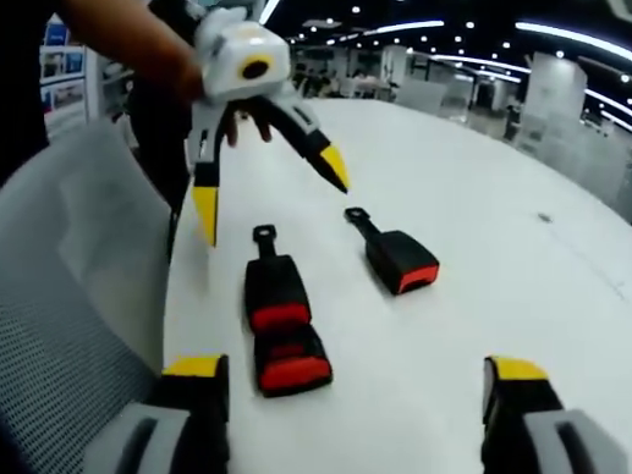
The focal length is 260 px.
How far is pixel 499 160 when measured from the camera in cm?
63.3

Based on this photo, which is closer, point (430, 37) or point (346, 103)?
point (346, 103)

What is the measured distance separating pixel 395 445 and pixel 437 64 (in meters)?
6.169

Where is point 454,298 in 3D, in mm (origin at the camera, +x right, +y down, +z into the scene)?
(132, 59, 219)

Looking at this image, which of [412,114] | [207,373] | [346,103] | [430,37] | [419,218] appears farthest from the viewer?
[430,37]

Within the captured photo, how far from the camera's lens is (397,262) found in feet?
0.723

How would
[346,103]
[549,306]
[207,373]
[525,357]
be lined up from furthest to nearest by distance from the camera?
[346,103]
[549,306]
[525,357]
[207,373]

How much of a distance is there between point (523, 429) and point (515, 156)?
39.74 inches

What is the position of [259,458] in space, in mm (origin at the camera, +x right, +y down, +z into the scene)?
(-40, 136, 114)

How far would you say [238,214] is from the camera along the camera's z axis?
1.130ft

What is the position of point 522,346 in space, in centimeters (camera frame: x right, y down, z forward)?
(18.5, 9.9, 16.3)

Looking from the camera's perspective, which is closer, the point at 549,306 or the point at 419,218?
the point at 549,306

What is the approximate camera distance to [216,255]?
0.901ft

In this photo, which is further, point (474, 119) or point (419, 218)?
point (474, 119)

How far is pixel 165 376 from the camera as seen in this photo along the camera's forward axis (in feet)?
0.350

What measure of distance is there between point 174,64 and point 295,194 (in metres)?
0.257

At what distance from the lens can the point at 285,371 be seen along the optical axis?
14.2 centimetres

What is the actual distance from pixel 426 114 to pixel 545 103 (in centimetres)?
382.8

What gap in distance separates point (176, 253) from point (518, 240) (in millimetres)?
468

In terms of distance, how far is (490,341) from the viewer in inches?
6.88

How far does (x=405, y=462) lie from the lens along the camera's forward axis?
107 millimetres

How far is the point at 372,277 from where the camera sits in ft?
0.804

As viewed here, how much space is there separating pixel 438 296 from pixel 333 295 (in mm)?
101
